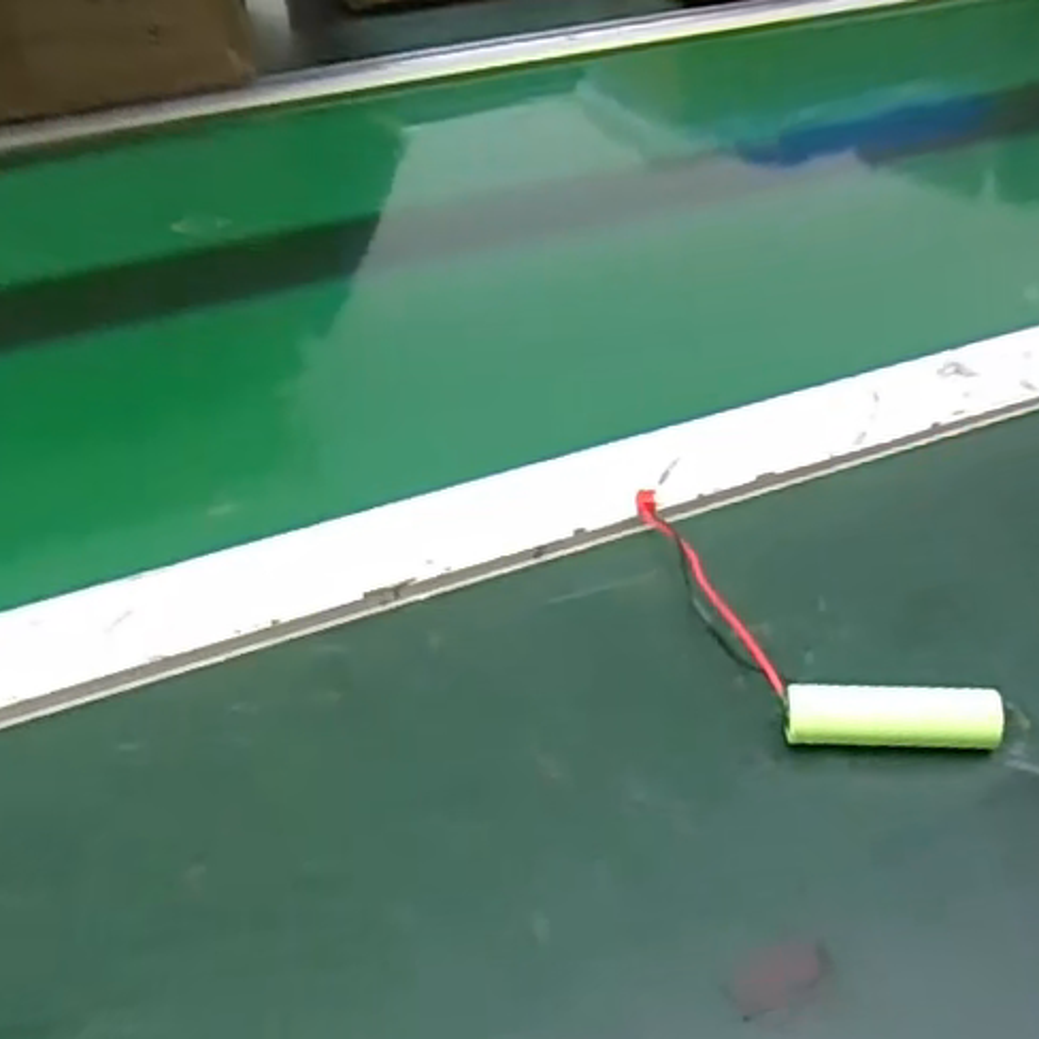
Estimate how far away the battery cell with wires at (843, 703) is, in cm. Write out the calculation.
Endpoints: (636, 510), (1006, 727)
True size ≈ 11.3 cm
Size in the image = √((1006 − 636)² + (727 − 510)²) = 429 px
Focal length ≈ 1190 px
Distance from the camera = focal length × true size ÷ size in the image = 1190 × 11.3 ÷ 429 = 31.3 cm
